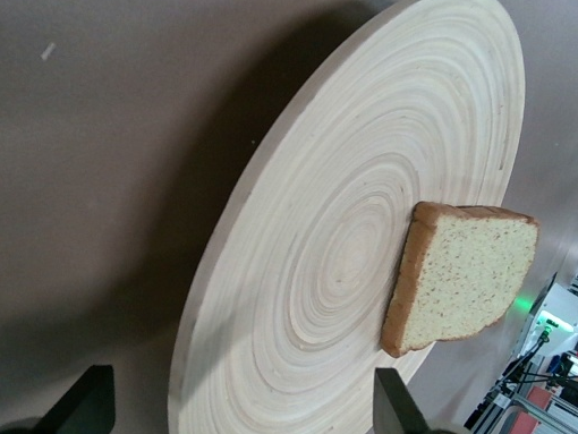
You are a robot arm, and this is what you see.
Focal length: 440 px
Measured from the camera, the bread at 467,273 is 330 mm away.
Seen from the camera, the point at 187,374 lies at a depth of 148 mm.
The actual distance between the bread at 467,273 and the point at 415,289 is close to 51 mm.
